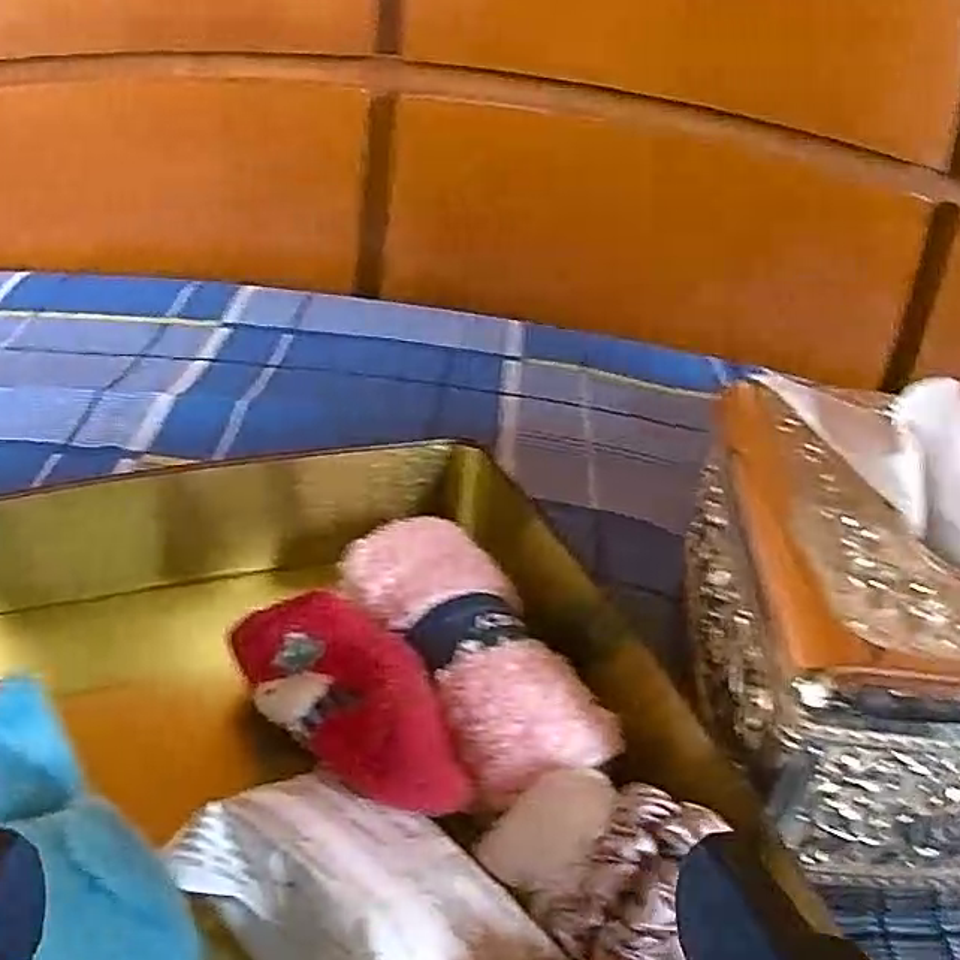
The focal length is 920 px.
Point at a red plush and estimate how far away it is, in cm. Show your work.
Location: (349, 702)
Edges: (313, 759), (412, 650)
Apparent size = √((412 − 313)² + (759 − 650)²) = 147 px
Physical size ≈ 4.5 cm
Depth = focal length × physical size ÷ apparent size = 920 × 4.5 ÷ 147 = 28.2 cm
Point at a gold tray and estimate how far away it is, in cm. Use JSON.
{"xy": [126, 524], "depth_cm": 33.6}
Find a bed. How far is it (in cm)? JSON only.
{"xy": [3, 394], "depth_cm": 48.2}
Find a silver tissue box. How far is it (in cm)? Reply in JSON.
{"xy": [903, 678], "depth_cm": 19.3}
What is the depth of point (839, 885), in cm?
23.1
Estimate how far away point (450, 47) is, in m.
0.503
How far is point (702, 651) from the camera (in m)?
0.291
